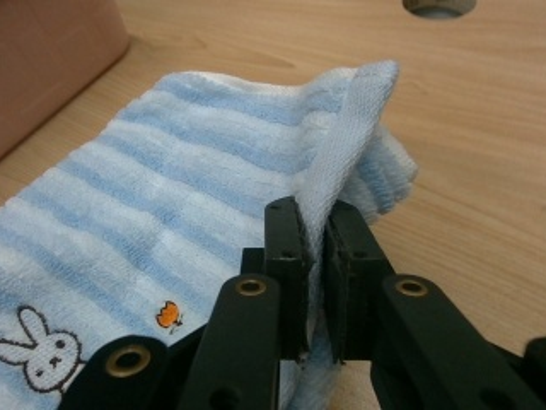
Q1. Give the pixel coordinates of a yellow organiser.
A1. Yellow organiser not found

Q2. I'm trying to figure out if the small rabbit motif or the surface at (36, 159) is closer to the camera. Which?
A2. The small rabbit motif

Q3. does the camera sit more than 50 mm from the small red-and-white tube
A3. Small red-and-white tube not found

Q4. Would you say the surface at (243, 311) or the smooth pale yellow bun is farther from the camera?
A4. Not in the image

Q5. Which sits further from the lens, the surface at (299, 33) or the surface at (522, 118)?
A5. The surface at (299, 33)

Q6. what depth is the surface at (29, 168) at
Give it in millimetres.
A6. 218 mm

